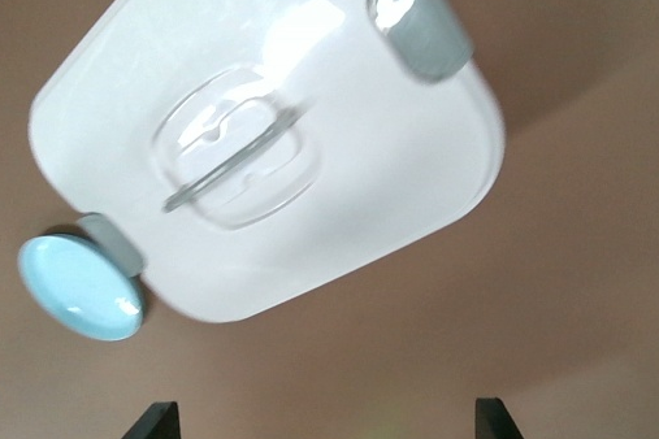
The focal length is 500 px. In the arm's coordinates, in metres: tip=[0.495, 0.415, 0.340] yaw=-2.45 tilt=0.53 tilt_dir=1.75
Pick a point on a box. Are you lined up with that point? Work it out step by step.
Box: at (269, 122)
Spot straight below the gripper: (424, 164)
Gap right in the image: about -0.103 m
Gap up in the image: about 0.019 m
Image right, in the arm's axes = (cos(yaw), sin(yaw)) = (cos(-2.45), sin(-2.45)) = (-0.770, -0.638)
Image up, in the arm's axes = (-sin(yaw), cos(yaw)) = (0.638, -0.770)
Move = gap right * image right + gap up * image up = -0.103 * (-0.770, -0.638) + 0.019 * (0.638, -0.770) = (0.091, 0.051) m
New position = tip + move = (0.495, 0.415) + (0.091, 0.051) = (0.586, 0.466) m
Distance to move = sqrt(0.091^2 + 0.051^2) = 0.104 m
Lined up (within 0.02 m)? 0.104 >= 0.02, so no
